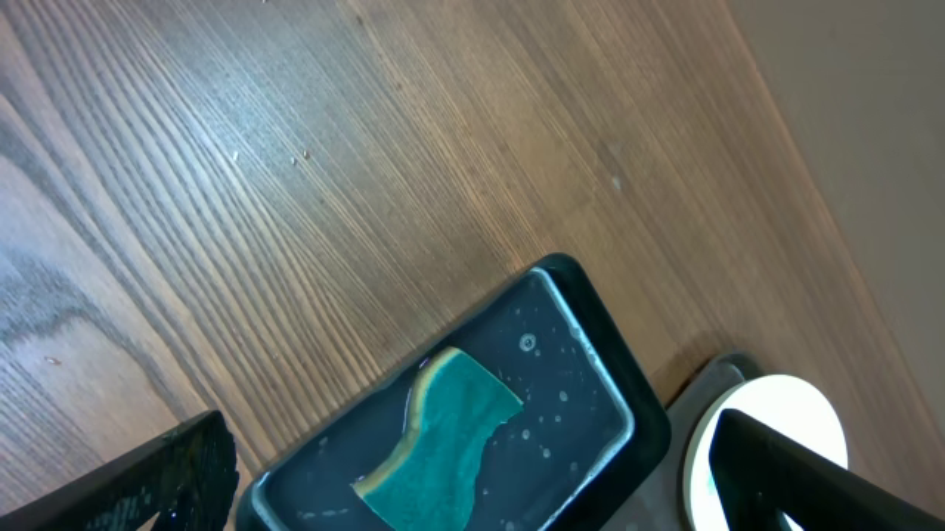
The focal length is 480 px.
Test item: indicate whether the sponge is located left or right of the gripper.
left
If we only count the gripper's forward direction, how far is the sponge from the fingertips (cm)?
14.8
